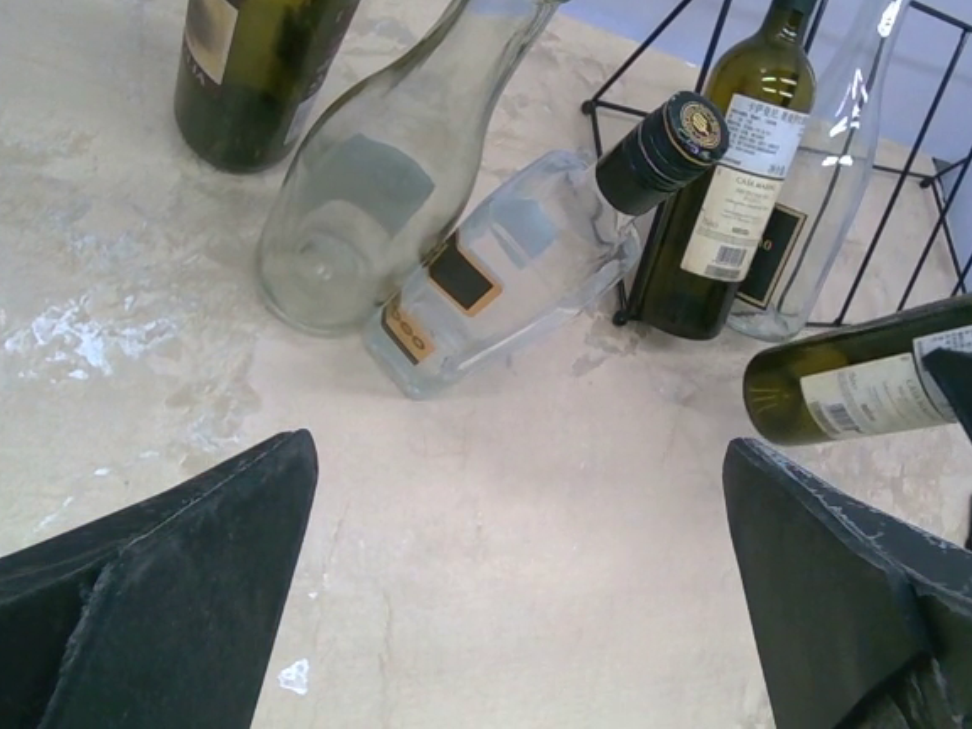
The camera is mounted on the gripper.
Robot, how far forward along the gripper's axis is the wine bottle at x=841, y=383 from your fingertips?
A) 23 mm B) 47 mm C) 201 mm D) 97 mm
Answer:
C) 201 mm
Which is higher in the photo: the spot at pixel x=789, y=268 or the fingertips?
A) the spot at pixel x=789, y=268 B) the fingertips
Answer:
A) the spot at pixel x=789, y=268
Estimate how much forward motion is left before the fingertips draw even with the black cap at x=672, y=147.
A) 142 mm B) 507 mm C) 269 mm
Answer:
A) 142 mm
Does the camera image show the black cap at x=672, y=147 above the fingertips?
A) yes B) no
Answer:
A) yes
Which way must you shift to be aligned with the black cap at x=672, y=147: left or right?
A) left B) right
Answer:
B) right
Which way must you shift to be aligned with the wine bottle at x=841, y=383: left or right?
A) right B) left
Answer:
A) right
